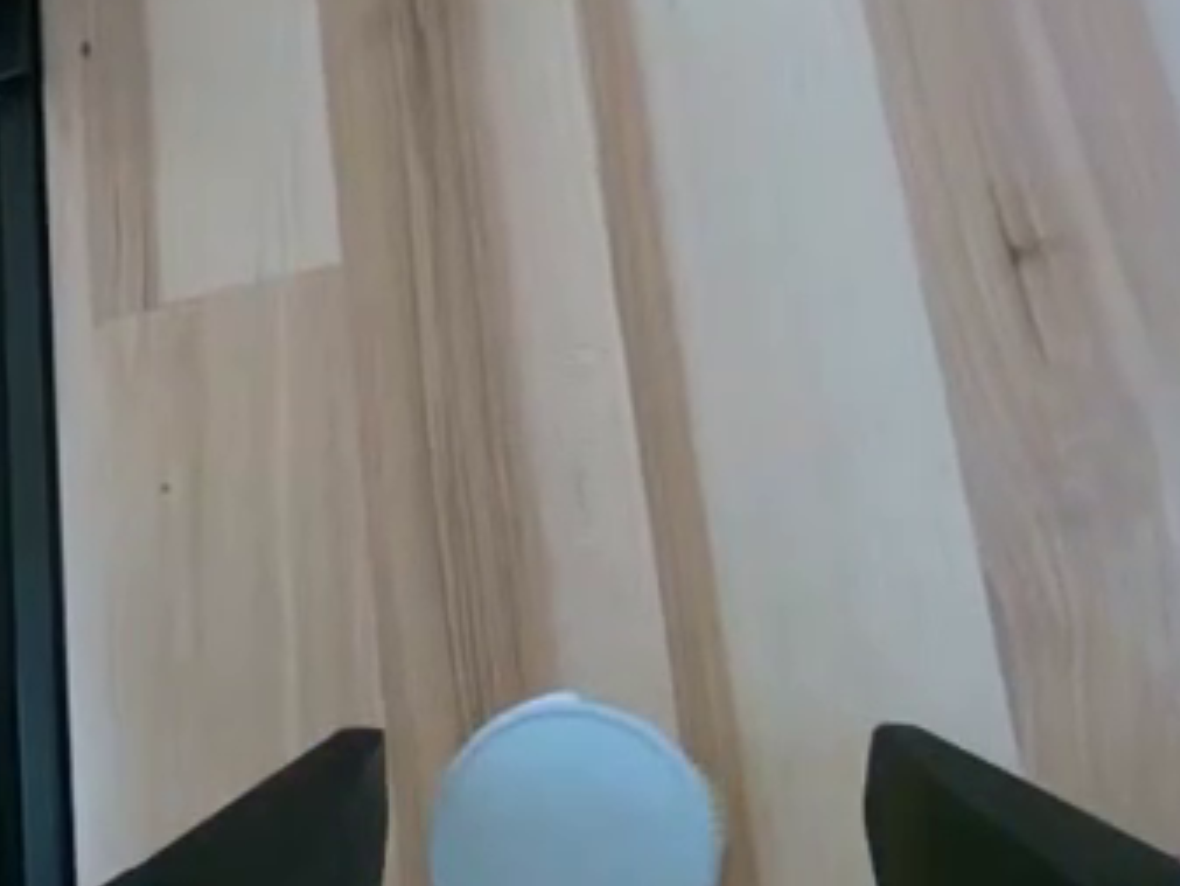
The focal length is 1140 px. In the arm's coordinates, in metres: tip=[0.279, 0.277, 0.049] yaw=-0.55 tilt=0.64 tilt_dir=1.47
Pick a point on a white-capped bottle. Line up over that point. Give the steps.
White-capped bottle: at (572, 845)
Where the gripper would land: (614, 773)
Error right in the image ≈ -0.002 m
Error up in the image ≈ -0.007 m
Image right, in the arm's axes = (cos(yaw), sin(yaw)) = (cos(-0.55), sin(-0.55)) = (0.853, -0.523)
Image up, in the arm's axes = (-sin(yaw), cos(yaw)) = (0.523, 0.853)
Move = error right * image right + error up * image up = -0.002 * (0.853, -0.523) + (-0.007) * (0.523, 0.853) = (-0.005, -0.005) m
Target = tip + move = (0.279, 0.277) + (-0.005, -0.005) = (0.274, 0.272) m
Distance to move = sqrt((-0.005)^2 + (-0.005)^2) = 0.007 m
Lined up to begin with (within 0.02 m)? 0.007 < 0.02, so yes
